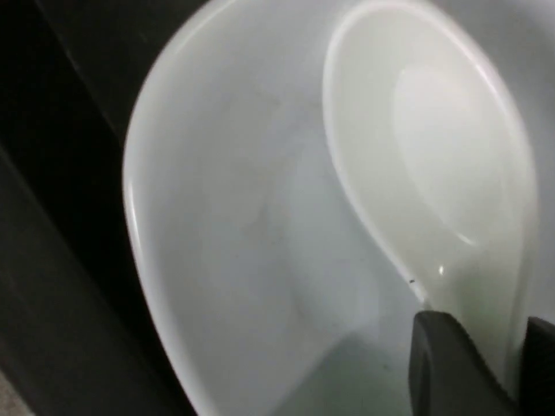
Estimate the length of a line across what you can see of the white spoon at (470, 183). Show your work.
Physical span ≈ 4.3 cm
Opposite edges: (368, 230), (532, 156)
Span in the image = √((532 − 368)² + (230 − 156)²) = 180 px
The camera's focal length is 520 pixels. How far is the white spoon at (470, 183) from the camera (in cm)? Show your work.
Distance = focal length × physical span / span in the image = 520 × 4.3 / 180 = 12.4 cm
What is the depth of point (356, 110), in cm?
12.8
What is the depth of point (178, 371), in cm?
10.1
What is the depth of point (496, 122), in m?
0.124
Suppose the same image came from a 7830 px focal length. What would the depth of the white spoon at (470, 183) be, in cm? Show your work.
Distance = focal length × physical span / span in the image = 7830 × 4.3 / 180 = 187.1 cm
